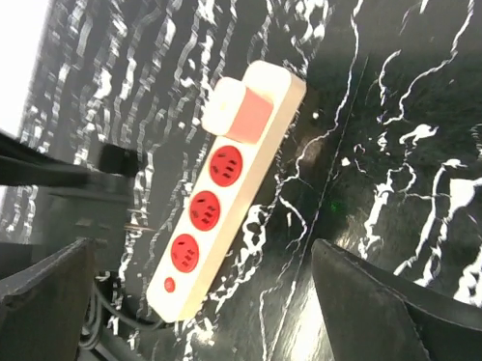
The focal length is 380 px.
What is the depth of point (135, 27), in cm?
49.1
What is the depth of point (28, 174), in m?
0.232
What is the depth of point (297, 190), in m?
0.318
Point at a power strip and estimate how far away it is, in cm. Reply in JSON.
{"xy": [251, 110], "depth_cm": 28.8}
